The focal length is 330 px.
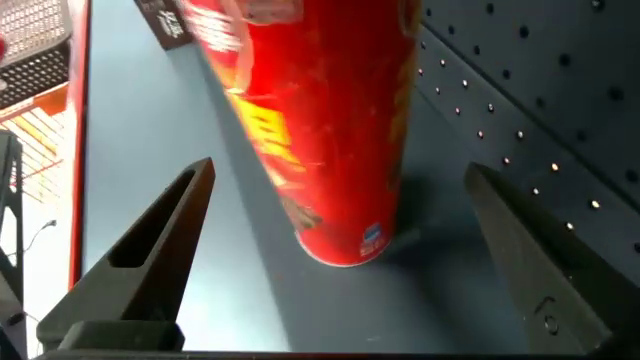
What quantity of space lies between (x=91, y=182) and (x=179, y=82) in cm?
13.7

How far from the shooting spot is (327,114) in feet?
0.345

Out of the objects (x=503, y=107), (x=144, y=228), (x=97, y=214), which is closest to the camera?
(x=144, y=228)

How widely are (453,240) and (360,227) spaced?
0.273 ft

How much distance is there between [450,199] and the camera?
0.231 m

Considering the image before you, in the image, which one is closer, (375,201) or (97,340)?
(97,340)

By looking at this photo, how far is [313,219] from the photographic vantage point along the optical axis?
0.164m

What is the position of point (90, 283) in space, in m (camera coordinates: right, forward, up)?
(-0.049, 0.070, -0.022)

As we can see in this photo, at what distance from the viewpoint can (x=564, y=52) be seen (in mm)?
145

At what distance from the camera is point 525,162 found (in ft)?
0.637

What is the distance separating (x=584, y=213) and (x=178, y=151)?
299 mm

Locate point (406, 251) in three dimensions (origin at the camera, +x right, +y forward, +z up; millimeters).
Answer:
(58, 217, -48)

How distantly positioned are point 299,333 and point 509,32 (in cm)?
20.4

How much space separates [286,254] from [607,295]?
0.598 ft

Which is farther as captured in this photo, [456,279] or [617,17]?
[456,279]

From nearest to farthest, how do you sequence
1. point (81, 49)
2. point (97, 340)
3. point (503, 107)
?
point (97, 340), point (503, 107), point (81, 49)

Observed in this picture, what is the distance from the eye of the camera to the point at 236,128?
0.303m

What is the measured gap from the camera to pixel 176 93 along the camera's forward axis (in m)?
0.345

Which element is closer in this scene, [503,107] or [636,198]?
[636,198]

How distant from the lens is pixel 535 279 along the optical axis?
0.082m

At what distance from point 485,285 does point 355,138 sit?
144mm

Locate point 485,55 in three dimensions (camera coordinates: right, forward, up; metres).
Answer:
(0.096, 0.187, 0.072)

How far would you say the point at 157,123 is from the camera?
0.323 m
